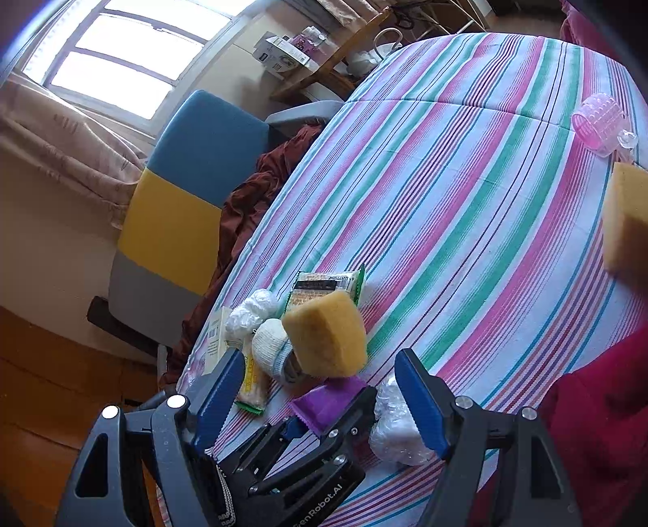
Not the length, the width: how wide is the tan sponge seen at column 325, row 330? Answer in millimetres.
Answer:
It's about 52 mm across.
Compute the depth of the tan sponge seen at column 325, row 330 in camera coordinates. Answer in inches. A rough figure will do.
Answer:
I'd say 6 in.
